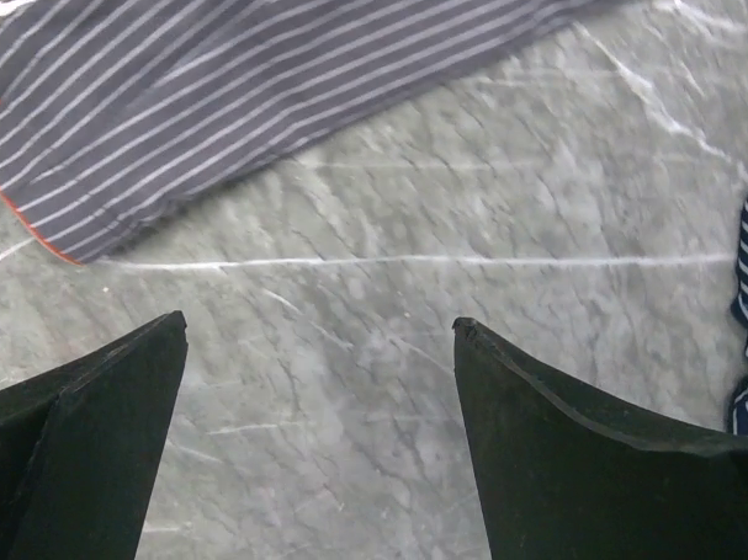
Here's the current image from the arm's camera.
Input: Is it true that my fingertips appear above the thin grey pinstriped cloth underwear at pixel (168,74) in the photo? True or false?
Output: false
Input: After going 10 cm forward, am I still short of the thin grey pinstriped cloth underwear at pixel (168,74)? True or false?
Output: false
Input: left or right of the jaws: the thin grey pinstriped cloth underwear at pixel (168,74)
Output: left
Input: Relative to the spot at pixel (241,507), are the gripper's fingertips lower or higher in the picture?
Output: higher
